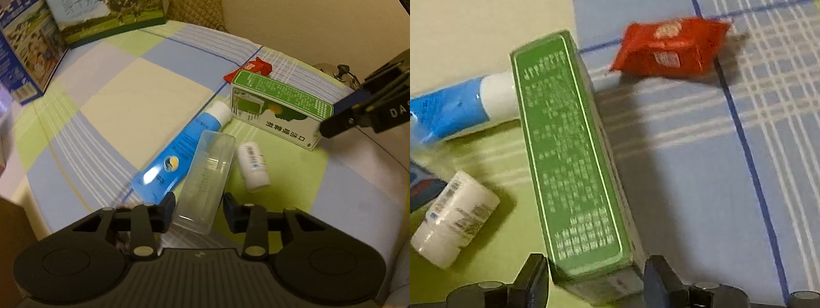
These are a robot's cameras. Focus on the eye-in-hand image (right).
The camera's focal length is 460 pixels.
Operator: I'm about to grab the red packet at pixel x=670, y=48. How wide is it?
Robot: About 32 mm
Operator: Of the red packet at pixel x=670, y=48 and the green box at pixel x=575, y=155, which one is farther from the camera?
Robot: The red packet
